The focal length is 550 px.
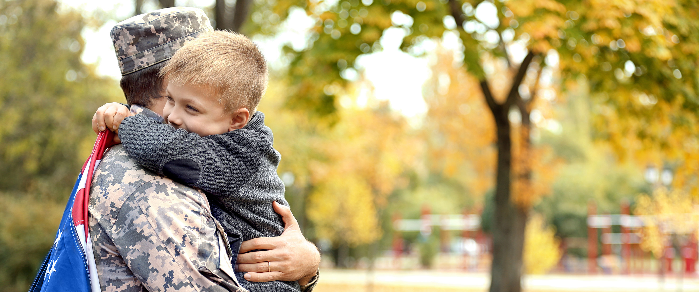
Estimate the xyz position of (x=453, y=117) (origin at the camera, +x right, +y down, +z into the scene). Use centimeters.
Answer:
(287, -77, 1510)

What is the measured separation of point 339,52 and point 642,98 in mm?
5955

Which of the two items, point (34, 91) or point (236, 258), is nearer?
point (236, 258)

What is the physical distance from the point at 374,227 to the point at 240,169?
1901 centimetres

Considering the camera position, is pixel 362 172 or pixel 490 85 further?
pixel 362 172

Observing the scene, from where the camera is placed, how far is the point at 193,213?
4.25 feet

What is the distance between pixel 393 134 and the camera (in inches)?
677

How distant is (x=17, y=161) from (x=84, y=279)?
47.1 feet

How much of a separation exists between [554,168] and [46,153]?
12.1 metres

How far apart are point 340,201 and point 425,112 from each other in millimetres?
4451

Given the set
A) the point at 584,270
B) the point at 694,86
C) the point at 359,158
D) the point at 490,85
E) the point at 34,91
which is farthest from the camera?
the point at 584,270

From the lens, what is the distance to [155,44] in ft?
5.18

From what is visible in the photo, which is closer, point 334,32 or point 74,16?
point 334,32

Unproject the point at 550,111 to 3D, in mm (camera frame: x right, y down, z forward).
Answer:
(4936, -859, 13453)

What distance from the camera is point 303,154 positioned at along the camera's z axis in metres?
18.5

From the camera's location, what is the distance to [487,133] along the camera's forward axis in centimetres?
1393

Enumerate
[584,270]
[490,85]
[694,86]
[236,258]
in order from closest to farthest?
[236,258], [694,86], [490,85], [584,270]

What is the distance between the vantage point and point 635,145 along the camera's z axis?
37.9 ft

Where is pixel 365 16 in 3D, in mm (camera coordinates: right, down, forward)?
(219, -1829, 7695)

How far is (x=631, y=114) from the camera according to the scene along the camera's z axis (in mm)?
9984

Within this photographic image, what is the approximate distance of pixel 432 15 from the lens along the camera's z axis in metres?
7.45

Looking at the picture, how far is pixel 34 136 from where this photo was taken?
460 inches

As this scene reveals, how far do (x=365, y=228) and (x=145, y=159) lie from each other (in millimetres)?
18522
